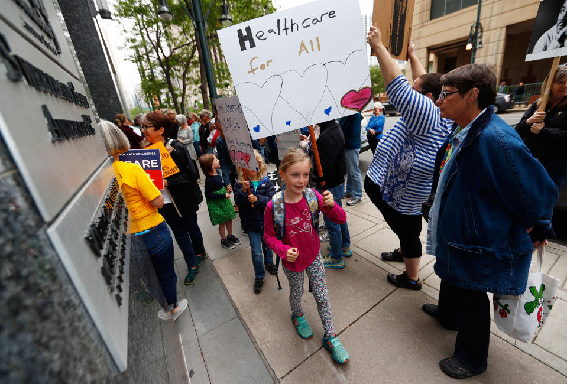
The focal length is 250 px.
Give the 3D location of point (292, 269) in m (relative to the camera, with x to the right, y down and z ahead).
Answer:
(0.08, 0.65, 2.10)

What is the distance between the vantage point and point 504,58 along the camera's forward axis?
2323cm

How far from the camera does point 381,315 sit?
250 centimetres

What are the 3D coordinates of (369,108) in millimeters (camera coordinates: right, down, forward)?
(1134, -1099, 3301)

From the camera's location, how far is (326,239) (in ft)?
13.1

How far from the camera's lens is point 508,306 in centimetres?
167

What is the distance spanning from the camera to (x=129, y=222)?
1.70 m

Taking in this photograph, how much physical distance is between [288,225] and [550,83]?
118 inches

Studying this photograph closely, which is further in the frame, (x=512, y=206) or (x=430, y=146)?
(x=430, y=146)

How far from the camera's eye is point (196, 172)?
127 inches

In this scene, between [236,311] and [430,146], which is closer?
[430,146]

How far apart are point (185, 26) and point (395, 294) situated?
16706mm

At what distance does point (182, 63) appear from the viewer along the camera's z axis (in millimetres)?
16359

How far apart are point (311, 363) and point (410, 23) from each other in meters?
2.95

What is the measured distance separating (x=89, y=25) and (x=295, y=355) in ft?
18.8

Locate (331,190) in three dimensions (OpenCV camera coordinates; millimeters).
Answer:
(664, -20, 3420)

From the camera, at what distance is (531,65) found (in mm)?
22531

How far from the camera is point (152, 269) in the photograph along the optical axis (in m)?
2.19

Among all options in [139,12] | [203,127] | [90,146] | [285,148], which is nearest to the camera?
[90,146]

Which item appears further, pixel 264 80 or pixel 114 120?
pixel 114 120

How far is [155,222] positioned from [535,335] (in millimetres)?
3466

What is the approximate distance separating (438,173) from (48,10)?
2641 mm

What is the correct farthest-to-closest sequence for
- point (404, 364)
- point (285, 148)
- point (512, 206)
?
point (285, 148), point (404, 364), point (512, 206)
